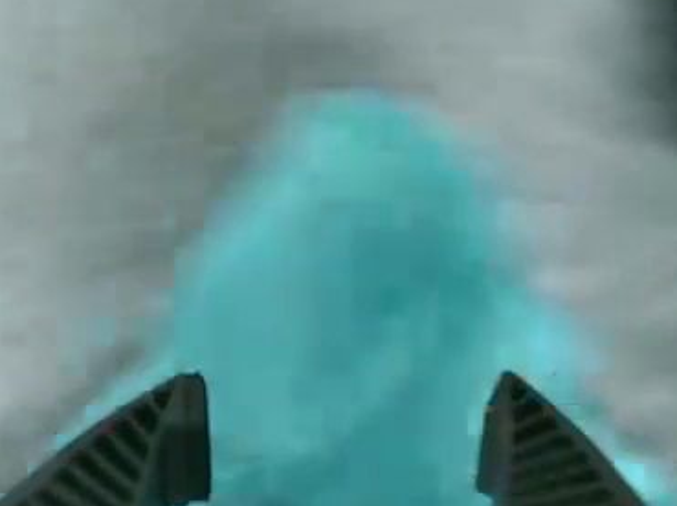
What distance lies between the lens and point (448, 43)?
0.197 meters

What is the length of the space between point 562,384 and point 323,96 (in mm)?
86

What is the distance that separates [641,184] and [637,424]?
5.4cm

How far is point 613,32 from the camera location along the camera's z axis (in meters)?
0.196

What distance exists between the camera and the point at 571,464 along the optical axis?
10.5cm

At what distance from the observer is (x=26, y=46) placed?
20.1cm

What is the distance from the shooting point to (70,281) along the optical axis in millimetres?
197

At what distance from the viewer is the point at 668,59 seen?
0.640 feet

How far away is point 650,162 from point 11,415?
160mm

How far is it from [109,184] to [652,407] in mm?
135

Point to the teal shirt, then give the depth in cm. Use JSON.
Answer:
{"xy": [344, 239], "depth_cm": 19.5}

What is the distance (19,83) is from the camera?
0.658 feet

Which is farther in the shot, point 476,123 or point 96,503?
point 476,123

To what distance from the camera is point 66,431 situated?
19.5 cm

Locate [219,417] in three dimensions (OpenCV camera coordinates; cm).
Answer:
(-2.8, 3.9, 19.4)

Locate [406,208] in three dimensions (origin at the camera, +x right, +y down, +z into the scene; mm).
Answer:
(16, -10, 195)

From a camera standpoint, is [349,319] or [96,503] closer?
[96,503]
